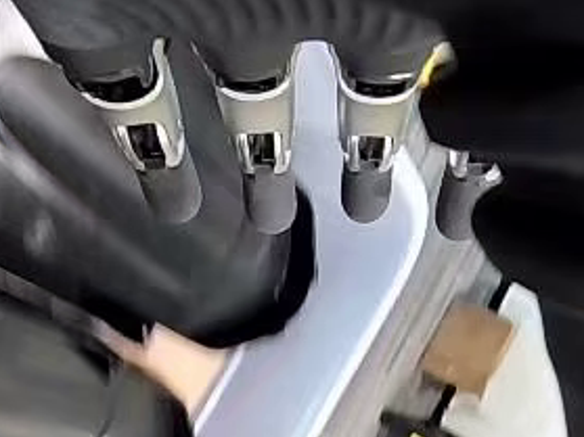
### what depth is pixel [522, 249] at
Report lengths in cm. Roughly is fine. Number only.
7

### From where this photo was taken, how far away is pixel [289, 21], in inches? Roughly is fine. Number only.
4

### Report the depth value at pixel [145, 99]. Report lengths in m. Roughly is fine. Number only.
0.13

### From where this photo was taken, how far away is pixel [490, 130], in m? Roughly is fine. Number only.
0.06

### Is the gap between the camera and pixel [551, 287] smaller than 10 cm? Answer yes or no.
Yes

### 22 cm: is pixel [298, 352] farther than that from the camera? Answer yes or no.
Yes

